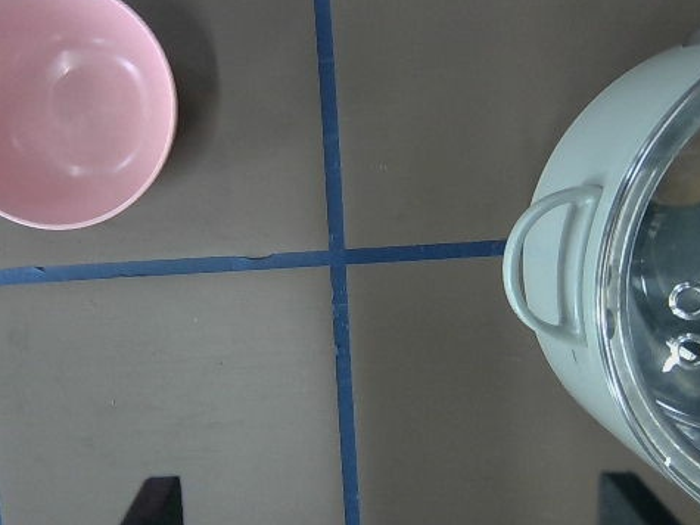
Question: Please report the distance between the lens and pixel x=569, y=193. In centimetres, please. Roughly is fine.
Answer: 31 centimetres from the camera.

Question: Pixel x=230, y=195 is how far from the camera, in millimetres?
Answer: Somewhere near 423 millimetres.

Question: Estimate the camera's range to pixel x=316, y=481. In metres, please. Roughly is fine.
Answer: Looks like 0.45 metres.

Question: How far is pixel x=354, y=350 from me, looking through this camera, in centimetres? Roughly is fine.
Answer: It's roughly 44 centimetres from the lens.

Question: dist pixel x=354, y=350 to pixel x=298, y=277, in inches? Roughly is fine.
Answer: Just about 2 inches.

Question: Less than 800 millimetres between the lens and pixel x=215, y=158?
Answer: yep

